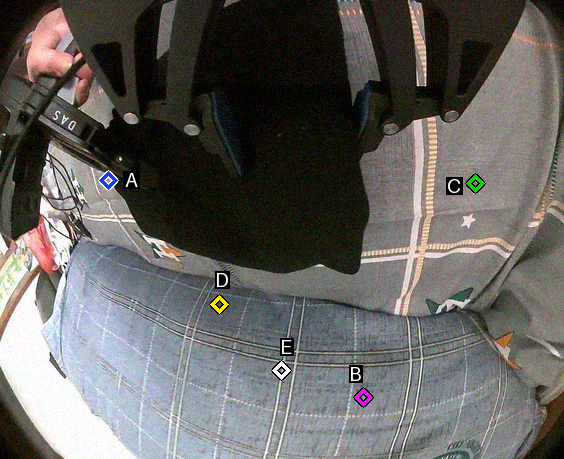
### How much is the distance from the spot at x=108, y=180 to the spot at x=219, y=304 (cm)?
25.3

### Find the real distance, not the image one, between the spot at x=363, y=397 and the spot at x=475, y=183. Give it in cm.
24.6

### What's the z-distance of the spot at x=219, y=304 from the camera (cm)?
30.0

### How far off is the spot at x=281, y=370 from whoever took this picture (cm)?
22.4

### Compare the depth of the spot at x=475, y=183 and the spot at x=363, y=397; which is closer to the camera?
spot at x=475, y=183

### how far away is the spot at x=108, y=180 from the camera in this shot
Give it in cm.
22.5

